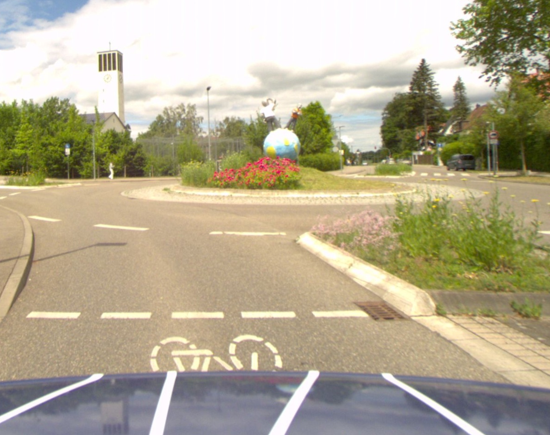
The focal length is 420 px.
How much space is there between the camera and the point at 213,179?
18.8m

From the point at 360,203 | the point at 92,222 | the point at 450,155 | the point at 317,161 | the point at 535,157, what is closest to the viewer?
the point at 92,222

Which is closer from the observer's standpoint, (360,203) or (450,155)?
(360,203)

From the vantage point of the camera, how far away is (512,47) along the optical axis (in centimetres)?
3836

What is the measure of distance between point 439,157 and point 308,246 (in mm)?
74977

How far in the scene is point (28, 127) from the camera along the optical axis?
36.4 meters

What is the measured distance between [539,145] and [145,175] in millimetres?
32863

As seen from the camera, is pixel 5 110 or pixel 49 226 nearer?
pixel 49 226

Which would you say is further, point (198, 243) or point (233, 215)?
point (233, 215)

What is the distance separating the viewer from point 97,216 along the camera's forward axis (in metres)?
11.8

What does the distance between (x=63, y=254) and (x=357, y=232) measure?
4.94 metres

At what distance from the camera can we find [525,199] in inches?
709

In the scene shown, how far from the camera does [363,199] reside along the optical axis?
55.7 ft

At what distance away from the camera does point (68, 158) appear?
1339 inches

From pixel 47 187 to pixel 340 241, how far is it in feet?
75.1

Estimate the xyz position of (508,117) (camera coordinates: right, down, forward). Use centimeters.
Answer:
(1381, -642, 2990)

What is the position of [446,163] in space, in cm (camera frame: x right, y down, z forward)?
(2409, -855, 7010)

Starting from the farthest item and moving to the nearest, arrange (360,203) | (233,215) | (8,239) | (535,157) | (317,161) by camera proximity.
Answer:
1. (317,161)
2. (535,157)
3. (360,203)
4. (233,215)
5. (8,239)

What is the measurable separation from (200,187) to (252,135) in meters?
22.5

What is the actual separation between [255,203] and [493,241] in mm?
10328

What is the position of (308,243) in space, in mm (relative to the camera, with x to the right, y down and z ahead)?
(449, 415, 7693)

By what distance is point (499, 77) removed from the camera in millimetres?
45628

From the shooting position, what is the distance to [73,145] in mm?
35352
